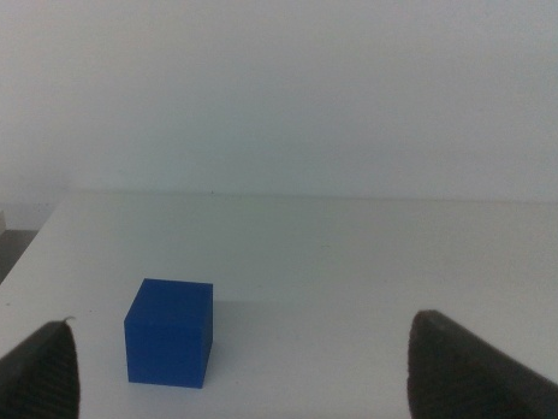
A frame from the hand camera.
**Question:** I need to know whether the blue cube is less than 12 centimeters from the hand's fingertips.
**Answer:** Nope.

